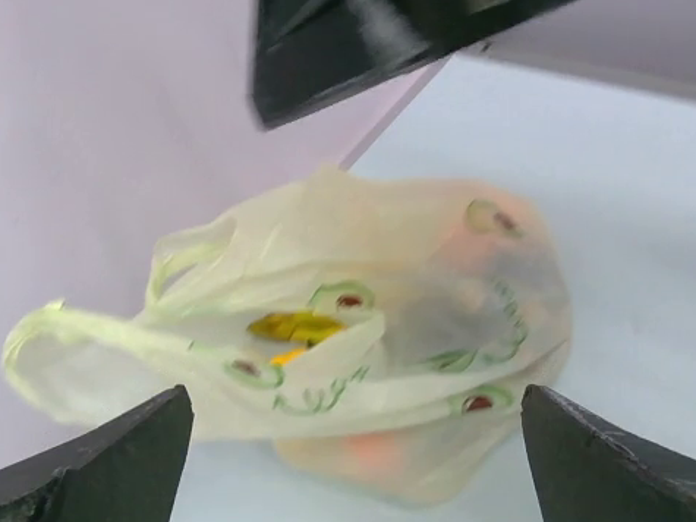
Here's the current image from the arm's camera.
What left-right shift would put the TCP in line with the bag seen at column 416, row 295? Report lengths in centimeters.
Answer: Right: 5.2 centimetres
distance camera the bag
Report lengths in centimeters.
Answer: 46.8 centimetres
